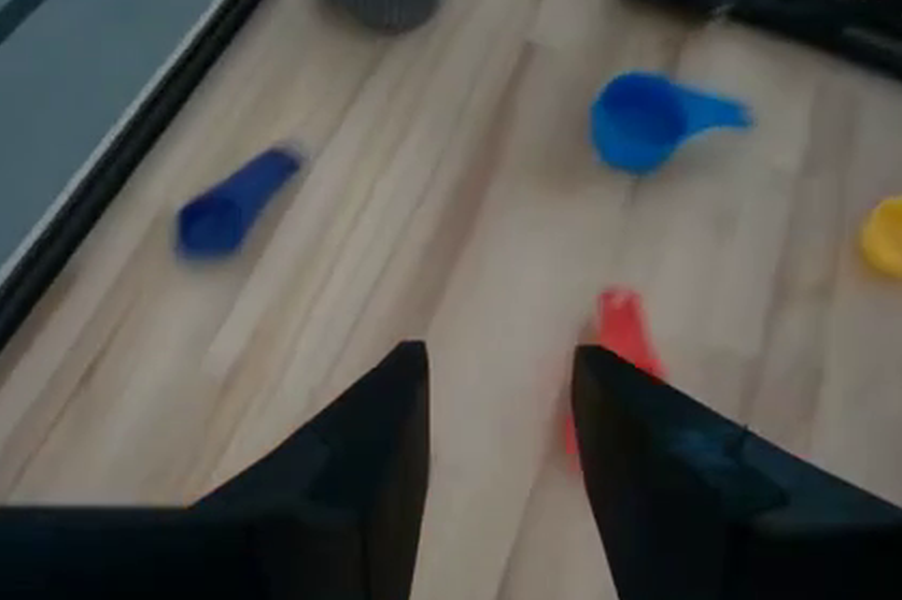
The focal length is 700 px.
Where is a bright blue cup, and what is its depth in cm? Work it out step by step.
Location: (649, 115)
Endpoints: (643, 71), (678, 145)
Span in the image = sqrt((678 - 643)^2 + (145 - 71)^2) = 82 px
Physical span: about 7.0 cm
Depth = focal length * physical span / span in the image = 700 * 7.0 / 82 = 59.8 cm
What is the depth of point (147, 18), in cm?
175.6
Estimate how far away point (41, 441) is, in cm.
47.1
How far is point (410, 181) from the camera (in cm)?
58.8
